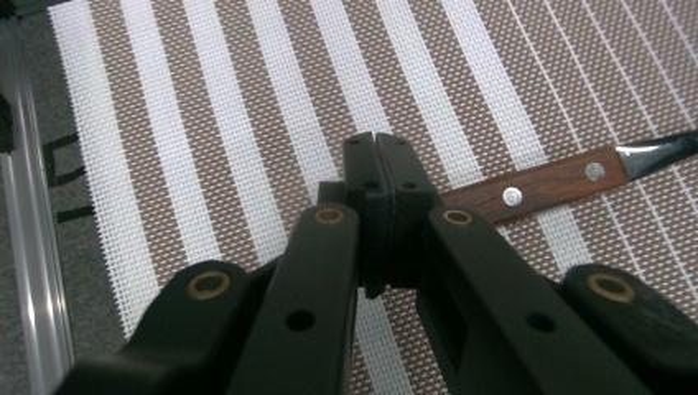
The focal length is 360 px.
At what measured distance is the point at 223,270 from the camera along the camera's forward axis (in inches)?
2.57

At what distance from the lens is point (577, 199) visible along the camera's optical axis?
104 millimetres

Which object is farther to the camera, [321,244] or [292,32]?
[292,32]

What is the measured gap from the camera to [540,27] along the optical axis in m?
0.12

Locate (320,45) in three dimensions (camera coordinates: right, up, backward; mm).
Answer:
(-10, 53, -124)

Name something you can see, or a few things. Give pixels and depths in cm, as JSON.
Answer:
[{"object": "knife", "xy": [550, 183], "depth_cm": 10.3}, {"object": "striped brown-and-white mat", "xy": [204, 107], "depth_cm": 12.0}]

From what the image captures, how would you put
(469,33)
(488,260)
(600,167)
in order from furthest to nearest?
1. (469,33)
2. (600,167)
3. (488,260)

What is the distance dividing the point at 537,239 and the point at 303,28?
105mm

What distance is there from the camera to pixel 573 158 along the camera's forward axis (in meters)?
0.10

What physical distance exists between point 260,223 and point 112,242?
48 millimetres

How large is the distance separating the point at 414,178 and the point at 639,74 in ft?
0.32

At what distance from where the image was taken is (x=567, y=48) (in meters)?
0.12

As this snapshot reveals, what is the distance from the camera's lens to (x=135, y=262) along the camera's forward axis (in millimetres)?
112

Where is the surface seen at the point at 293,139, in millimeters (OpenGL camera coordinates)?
(-18, 19, -118)

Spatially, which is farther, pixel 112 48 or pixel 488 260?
pixel 112 48

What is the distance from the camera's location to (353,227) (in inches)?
2.92

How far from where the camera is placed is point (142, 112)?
12.0 cm

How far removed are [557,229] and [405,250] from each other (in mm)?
58
